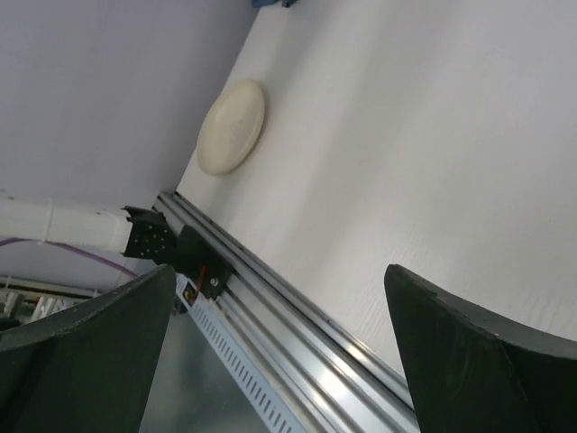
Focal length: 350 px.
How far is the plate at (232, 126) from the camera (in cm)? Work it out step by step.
True span ≈ 20.0 cm
Opposite edges: (208, 175), (255, 81)
Apparent span = √((255 − 208)² + (175 − 81)²) = 105 px
Depth = focal length × true span / apparent span = 350 × 20.0 / 105 = 66.7 cm
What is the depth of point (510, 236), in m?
0.298
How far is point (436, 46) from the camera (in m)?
0.406
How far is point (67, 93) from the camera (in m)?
0.697
